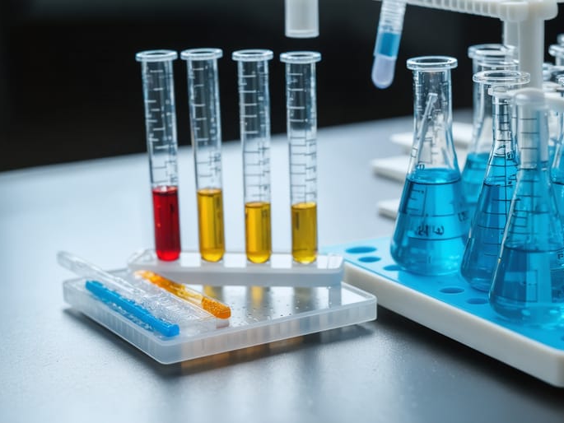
**Question:** Is the test tube seen at (x=206, y=147) small enough across to fit a 0.78 cm opening?
**Answer:** No

**Question:** The test tube seen at (x=206, y=147) is how far from the camera (centimetres)? Leave out the unit.
**Answer:** 109.6

**Question:** Edge to edge, how wide is the glass test tube seen at (x=256, y=150) (centimetres)? Leave out the unit.
**Answer:** 1.7

**Question:** Please give distance of the plastic tray seen at (x=243, y=322) from the test tube seen at (x=206, y=147). In centimetres, please. Leave out the unit.
**Answer:** 14.7

**Question:** Give me a length estimate for the plastic tray seen at (x=243, y=322). In centimetres, please. Leave out the unit.
**Answer:** 19.1

